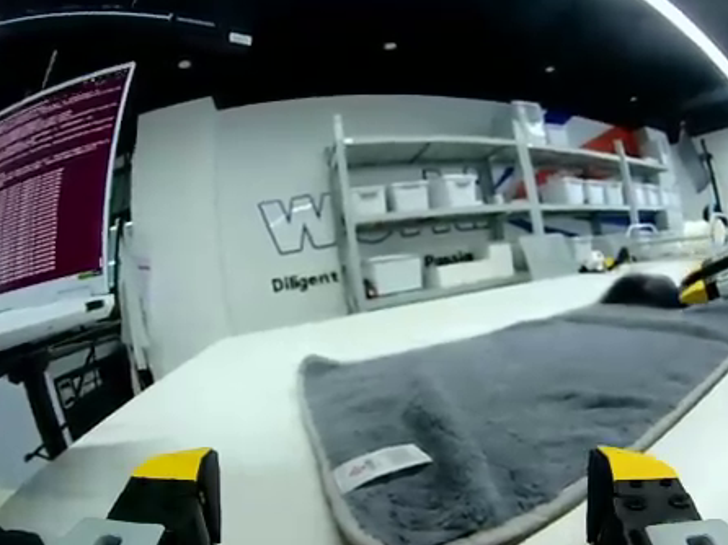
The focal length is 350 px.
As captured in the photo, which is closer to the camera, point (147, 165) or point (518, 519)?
point (518, 519)

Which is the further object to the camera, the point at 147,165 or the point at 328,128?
the point at 328,128

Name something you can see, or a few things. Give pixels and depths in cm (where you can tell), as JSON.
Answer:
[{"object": "monitor", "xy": [12, 222]}, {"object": "white table", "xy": [248, 387], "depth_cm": 40.5}, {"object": "grey towel", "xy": [526, 394], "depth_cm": 23.1}, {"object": "white label", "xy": [381, 467], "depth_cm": 16.7}]

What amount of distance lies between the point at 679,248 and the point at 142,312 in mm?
3061

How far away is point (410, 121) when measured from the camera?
3.076m

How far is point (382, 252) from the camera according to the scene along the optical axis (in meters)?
2.939

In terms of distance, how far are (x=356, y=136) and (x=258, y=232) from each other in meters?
1.211

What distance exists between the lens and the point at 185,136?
96.42 inches

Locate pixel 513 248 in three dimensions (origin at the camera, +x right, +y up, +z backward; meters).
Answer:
(1.262, 0.219, -2.749)

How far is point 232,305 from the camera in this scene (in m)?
2.643

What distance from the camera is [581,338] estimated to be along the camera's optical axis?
1.125ft

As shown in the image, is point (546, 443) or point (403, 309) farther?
point (403, 309)

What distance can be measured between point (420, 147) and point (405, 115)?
2.326ft

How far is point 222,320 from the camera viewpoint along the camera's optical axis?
2462 millimetres

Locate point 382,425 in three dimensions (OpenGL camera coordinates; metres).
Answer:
(0.012, -0.107, -0.226)

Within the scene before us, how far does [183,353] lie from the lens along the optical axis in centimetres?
233.2

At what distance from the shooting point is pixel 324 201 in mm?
2873

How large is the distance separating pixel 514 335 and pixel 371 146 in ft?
7.327
